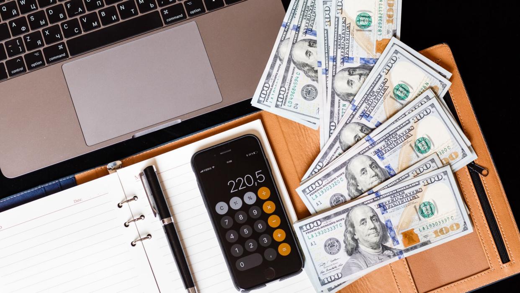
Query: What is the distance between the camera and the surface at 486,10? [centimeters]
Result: 47.8 centimeters.
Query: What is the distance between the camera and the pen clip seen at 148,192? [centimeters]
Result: 40.1 centimeters.
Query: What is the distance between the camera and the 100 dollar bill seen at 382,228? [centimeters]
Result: 41.1 centimeters.
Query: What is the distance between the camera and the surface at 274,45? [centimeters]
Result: 42.2 centimeters.
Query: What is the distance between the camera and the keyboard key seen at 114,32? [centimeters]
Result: 41.5 centimeters.
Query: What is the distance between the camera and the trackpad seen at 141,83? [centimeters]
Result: 41.4 centimeters.
